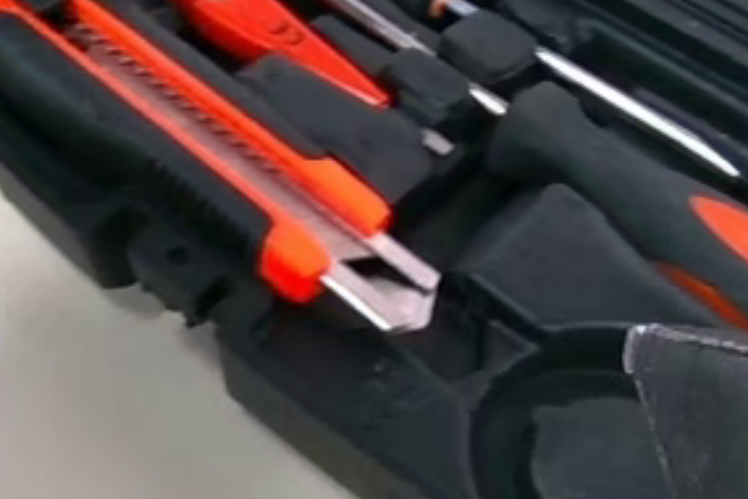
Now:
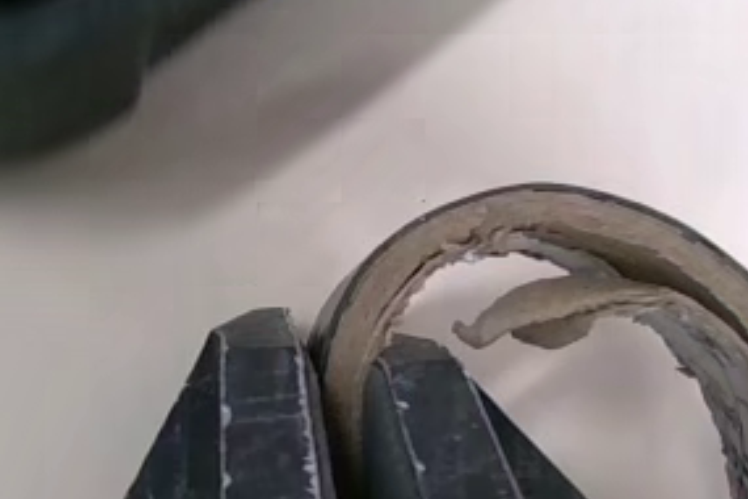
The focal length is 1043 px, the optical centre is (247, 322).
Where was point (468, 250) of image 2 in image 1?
out of view
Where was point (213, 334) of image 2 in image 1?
out of view
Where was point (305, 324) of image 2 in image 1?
out of view
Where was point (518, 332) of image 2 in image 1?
out of view
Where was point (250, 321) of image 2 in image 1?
out of view
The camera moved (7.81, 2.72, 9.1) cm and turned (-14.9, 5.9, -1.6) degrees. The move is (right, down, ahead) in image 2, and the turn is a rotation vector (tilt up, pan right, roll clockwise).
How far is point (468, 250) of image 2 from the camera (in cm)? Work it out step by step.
Match in image 1: out of view, so can't triangulate
Depth ≈ 10.7 cm
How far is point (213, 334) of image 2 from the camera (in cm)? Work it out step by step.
Match in image 1: out of view, so can't triangulate
Depth ≈ 10.1 cm
